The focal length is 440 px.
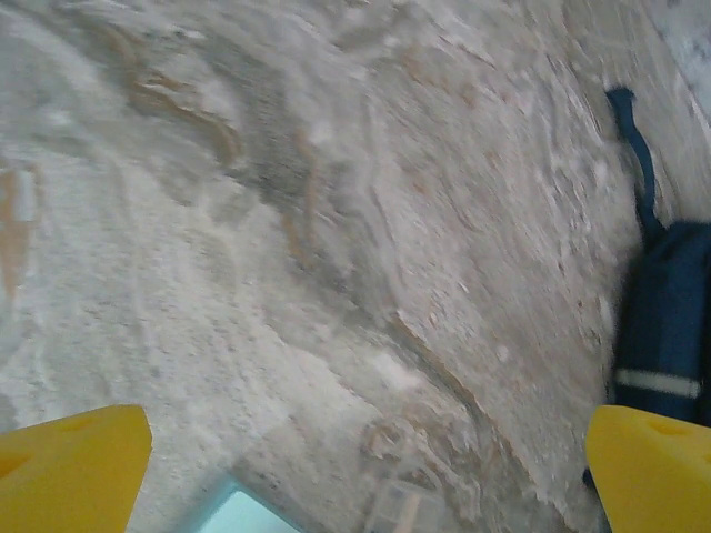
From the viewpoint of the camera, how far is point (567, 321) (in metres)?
0.312

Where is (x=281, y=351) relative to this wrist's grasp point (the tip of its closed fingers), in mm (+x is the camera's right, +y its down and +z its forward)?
(-36, 6, 116)

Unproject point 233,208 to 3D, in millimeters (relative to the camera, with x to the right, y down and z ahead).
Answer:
(-55, -27, 201)

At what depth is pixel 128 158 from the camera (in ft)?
0.592

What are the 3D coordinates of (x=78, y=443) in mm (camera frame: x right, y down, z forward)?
(-46, 30, 73)

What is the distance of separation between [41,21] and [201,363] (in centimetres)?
15.0

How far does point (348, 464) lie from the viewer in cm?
22.5

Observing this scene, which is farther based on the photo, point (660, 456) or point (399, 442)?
point (399, 442)

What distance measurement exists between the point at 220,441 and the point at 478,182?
0.208 metres

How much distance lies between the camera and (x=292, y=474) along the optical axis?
21.0 cm

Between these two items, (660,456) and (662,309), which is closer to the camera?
(660,456)

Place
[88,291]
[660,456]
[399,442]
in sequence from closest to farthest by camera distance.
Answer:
[660,456] → [88,291] → [399,442]

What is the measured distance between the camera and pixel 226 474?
0.194m

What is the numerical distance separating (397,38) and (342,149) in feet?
0.258

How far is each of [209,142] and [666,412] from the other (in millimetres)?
336

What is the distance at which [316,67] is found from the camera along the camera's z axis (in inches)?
8.82

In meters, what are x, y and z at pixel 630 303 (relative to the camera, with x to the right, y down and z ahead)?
(0.222, 0.030, 0.345)

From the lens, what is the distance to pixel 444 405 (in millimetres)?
257

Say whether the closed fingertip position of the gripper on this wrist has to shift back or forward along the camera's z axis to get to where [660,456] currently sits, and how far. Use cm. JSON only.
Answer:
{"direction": "back", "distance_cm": 2.4}

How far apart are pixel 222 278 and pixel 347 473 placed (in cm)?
11.9

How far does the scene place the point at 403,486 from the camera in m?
0.241

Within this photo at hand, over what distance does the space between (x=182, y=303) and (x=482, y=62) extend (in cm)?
23.6

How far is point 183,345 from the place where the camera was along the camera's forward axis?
0.188 m

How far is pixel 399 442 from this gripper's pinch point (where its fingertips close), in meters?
0.162

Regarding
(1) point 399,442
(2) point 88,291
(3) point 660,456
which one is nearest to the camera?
(3) point 660,456

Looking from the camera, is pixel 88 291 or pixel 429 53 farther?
pixel 429 53

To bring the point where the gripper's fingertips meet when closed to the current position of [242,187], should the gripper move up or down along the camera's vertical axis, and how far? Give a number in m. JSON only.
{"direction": "up", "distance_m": 0.072}
